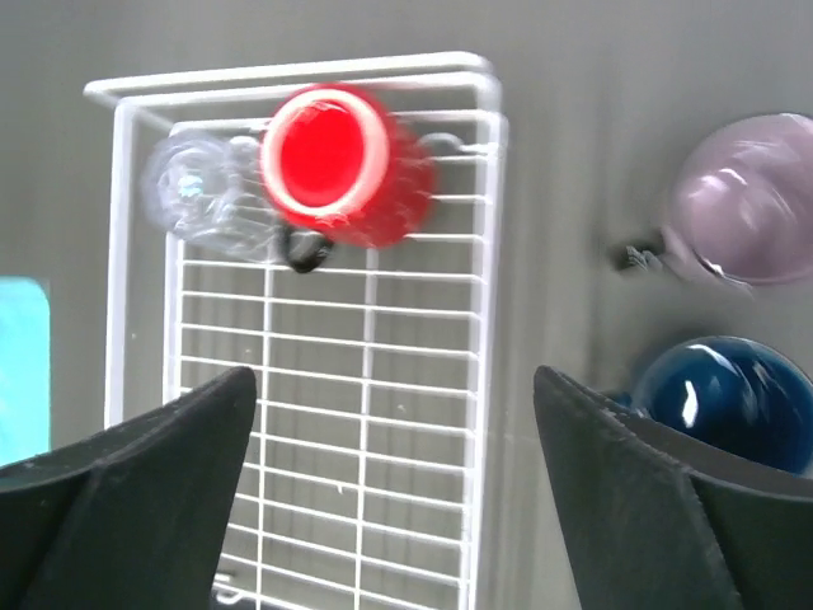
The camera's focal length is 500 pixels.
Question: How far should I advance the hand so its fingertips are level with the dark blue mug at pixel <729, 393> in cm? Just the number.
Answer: 5

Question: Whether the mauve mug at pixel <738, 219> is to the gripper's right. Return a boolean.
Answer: true

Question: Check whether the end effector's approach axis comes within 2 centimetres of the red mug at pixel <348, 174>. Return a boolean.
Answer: false

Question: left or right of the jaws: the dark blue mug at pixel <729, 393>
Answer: right

